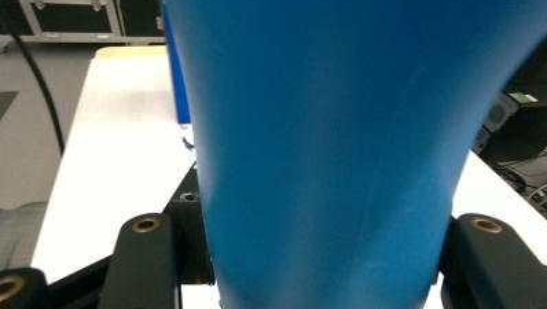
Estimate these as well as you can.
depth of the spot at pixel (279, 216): 54 mm
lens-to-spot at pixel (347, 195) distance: 50 mm
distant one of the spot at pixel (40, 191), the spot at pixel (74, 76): the spot at pixel (74, 76)
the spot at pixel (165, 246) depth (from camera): 65 mm
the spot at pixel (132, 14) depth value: 1674 mm
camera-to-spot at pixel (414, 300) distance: 71 mm
